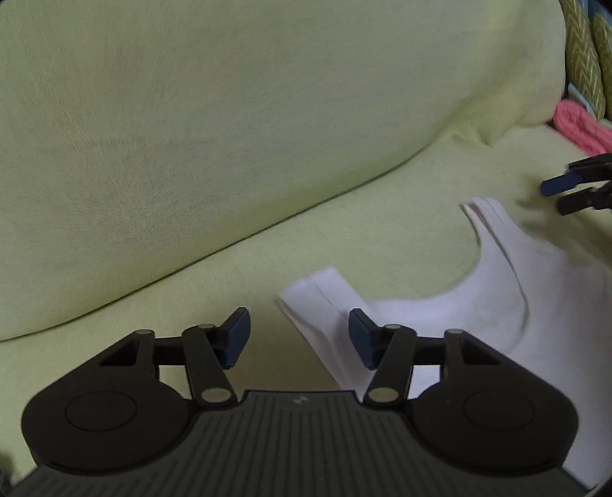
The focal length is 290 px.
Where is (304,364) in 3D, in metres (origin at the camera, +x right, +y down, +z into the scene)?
(0.003, 0.089, 0.201)

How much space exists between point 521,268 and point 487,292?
2.81 inches

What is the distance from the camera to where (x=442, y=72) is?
0.221 m

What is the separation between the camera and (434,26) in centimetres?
17.8

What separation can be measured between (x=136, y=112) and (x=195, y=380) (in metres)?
0.133

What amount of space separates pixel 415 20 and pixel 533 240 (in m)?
0.299

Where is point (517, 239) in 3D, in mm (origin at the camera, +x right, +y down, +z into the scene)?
(274, -9, 281)

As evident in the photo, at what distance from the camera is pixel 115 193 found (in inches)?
5.60

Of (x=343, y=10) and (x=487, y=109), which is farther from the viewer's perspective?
(x=487, y=109)

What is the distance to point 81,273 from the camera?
6.51 inches

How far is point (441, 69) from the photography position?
21.9 centimetres

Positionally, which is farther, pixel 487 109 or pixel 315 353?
pixel 487 109

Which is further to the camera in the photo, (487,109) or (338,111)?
(487,109)

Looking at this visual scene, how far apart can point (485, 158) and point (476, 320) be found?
0.328 m

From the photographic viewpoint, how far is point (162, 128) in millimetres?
134

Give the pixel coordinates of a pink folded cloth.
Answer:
[578,126]

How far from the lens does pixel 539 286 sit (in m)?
0.231

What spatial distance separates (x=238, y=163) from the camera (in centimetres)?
18.1
